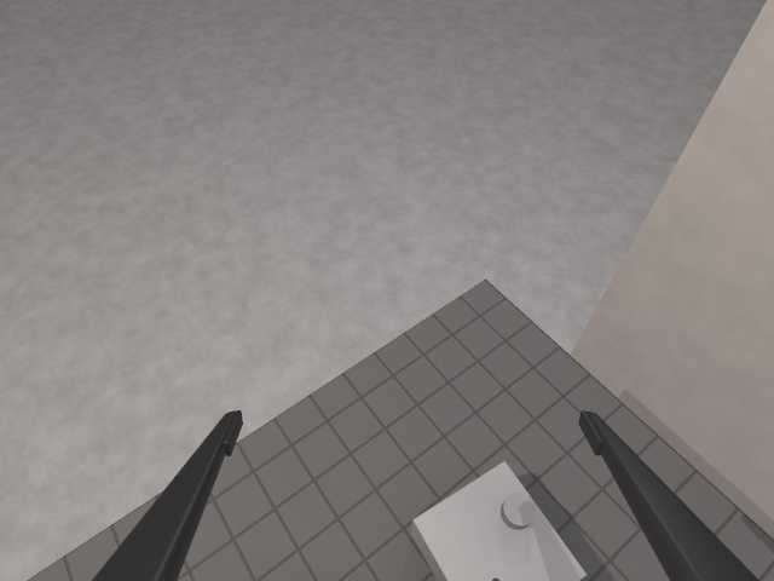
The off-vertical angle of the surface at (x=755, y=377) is 0°.
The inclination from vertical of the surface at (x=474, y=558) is 90°.
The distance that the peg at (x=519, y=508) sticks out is 11 millimeters.
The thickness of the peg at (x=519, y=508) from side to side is 19 millimeters.
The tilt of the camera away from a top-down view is 37°.
